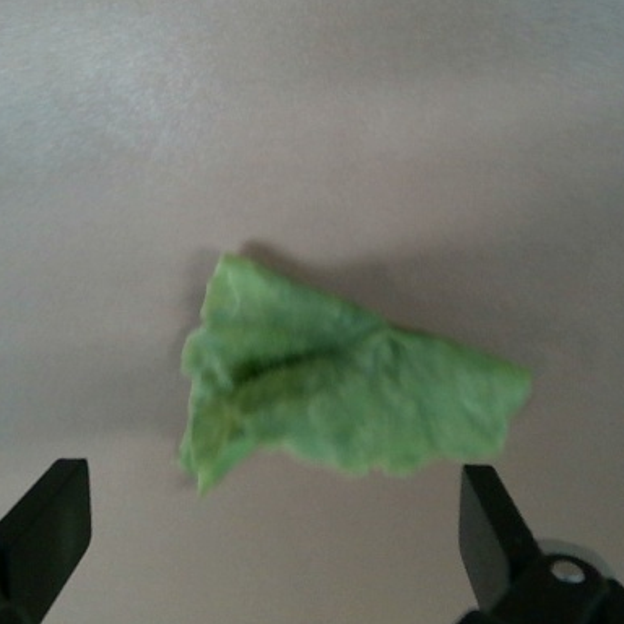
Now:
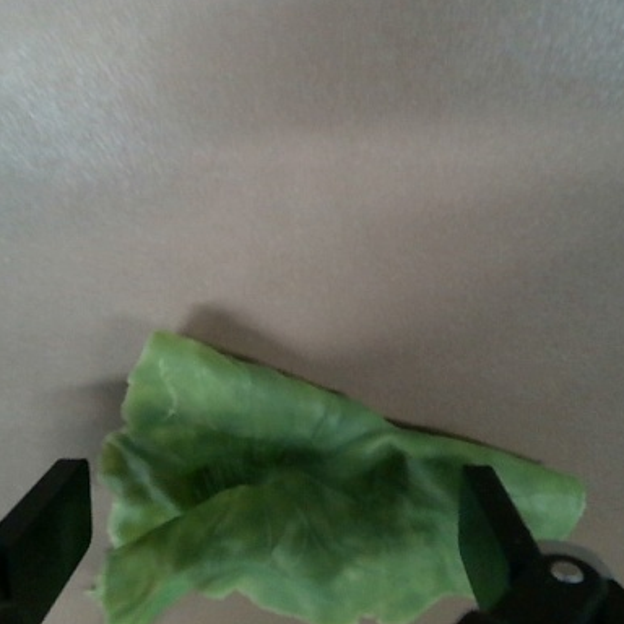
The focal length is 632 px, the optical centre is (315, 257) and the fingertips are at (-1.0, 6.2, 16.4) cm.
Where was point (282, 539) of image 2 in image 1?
[313, 407]
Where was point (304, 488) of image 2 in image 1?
[328, 368]
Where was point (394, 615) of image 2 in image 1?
[395, 467]
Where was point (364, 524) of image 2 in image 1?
[372, 396]
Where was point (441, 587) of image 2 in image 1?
[430, 450]
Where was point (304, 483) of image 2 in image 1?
[328, 364]
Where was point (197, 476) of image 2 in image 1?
[253, 365]
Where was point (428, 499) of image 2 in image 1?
[418, 378]
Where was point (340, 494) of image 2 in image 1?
[354, 373]
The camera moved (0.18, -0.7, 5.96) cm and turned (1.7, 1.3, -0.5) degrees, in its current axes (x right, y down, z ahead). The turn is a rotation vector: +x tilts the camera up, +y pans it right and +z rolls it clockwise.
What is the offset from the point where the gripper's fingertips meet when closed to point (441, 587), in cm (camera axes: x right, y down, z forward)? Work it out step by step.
In image 1: (430, 450)
Lens distortion: small
With the camera's turn undone = (430, 450) rotated by (-1.7, -1.3, 0.5) degrees = (414, 471)
Disparity in y = 471 − 587 = -116 px
Pixels from centre = 471 − 257 = 214 px
Depth = (focal length × move down − pixels from centre × move ahead) / disparity = (632 × (-0.7) − 214 × 5.96) / (-116) = (-442.4 − 1275.44) / (-116) = -1717.84 / (-116) = 14.8 cm
Right of the camera = (x − centre x) × depth / focal length = (441 − 315) × 14.8 / 632 = 3.0 cm
Down from the camera = (y − centre y) × depth / focal length = (587 − 257) × 14.8 / 632 = 7.7 cm
From the fingertips = (right, down, depth) − fingertips = (3.0, 7.7, 14.8) − (-1.0, 6.2, 16.4) = (4.0, 1.5, -1.6) cm
Would closing now pinch that exact spot? maybe
